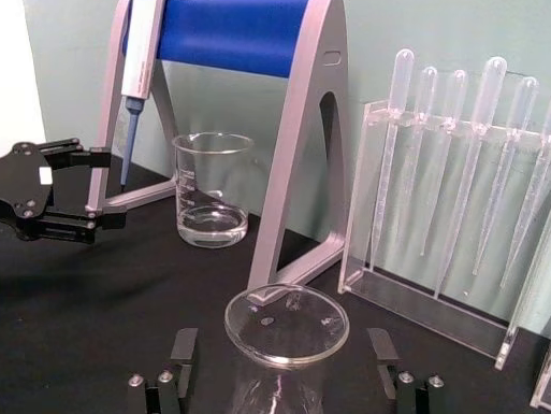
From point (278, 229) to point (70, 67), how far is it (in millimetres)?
654

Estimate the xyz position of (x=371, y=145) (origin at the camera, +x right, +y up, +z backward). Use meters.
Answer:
(0.084, 0.054, -0.373)

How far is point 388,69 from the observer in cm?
41.0

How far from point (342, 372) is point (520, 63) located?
0.918 ft

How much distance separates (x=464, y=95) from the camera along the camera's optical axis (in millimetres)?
321

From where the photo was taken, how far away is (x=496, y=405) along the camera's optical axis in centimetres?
30.8

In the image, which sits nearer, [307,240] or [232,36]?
[232,36]

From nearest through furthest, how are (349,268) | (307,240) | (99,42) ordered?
(349,268) < (307,240) < (99,42)

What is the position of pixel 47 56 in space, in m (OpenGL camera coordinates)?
(-0.465, 0.307, -0.844)

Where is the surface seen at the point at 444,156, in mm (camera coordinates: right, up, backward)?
(154, 46, -391)

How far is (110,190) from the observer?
59.6 cm

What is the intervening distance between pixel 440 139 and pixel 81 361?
0.357 metres

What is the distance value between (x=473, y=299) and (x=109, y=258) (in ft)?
1.232

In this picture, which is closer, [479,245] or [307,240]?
[479,245]

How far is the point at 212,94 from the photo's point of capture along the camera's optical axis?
58.2cm

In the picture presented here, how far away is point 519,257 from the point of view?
380 mm

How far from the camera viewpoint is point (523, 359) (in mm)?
352

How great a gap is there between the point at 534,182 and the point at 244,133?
341 mm

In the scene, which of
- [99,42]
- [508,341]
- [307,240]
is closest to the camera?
[508,341]

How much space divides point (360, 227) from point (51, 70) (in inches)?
30.15

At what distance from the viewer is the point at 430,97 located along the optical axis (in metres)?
0.340

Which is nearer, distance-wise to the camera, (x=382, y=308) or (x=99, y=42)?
(x=382, y=308)

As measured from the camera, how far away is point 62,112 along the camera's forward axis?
2.866 ft
